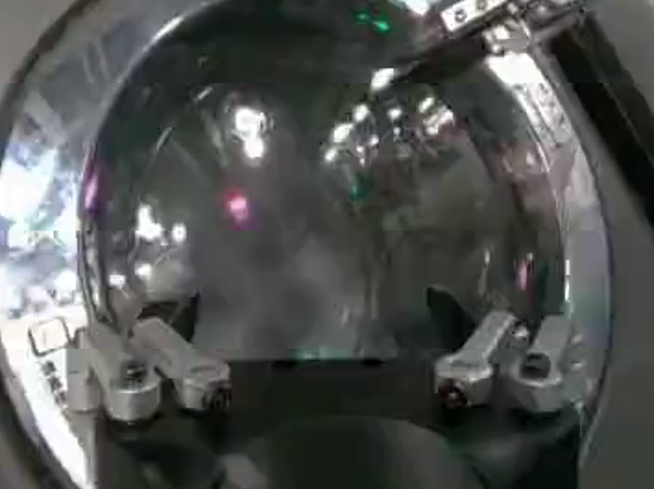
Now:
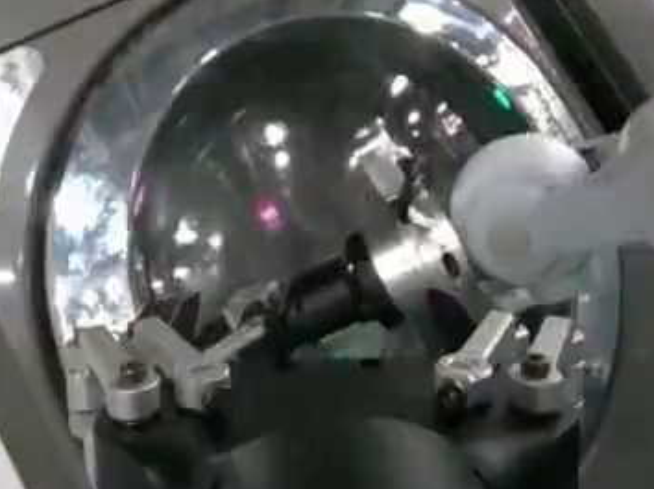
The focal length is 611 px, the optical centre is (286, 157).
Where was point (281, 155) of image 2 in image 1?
[254, 141]
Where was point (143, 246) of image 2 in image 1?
[97, 233]
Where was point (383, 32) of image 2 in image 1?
[369, 7]
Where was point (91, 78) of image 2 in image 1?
[45, 37]
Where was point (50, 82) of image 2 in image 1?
[0, 39]
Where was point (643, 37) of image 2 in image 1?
[637, 33]
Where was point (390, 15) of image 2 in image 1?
out of view
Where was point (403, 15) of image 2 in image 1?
out of view
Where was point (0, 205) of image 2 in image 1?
out of view
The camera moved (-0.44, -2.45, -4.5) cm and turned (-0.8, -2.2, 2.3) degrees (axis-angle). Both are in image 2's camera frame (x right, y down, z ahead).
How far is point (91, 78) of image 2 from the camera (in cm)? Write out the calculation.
Same point in image 1: (45, 37)
Lens distortion: small
With the camera's turn undone = (45, 37) rotated by (0.8, 2.2, -2.3) degrees = (66, 39)
Parallax in y = 39 - 78 = -39 px
Pixels from centre = 39 - 157 = -118 px
Depth = (focal length * move down - pixels from centre * move ahead) / parallax = (611 * (-2.45) - (-118) * (-4.5)) / (-39) = (-1496.95 - 531) / (-39) = -2027.95 / (-39) = 52.0 cm
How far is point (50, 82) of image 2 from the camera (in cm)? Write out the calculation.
Same point in image 1: (0, 39)
Lens distortion: small
With the camera's turn undone = (0, 39) rotated by (0.8, 2.2, -2.3) degrees = (23, 43)
Parallax in y = 43 - 82 = -39 px
Pixels from centre = 43 - 157 = -114 px
Depth = (focal length * move down - pixels from centre * move ahead) / parallax = (611 * (-2.45) - (-114) * (-4.5)) / (-39) = (-1496.95 - 513) / (-39) = -2009.95 / (-39) = 51.5 cm
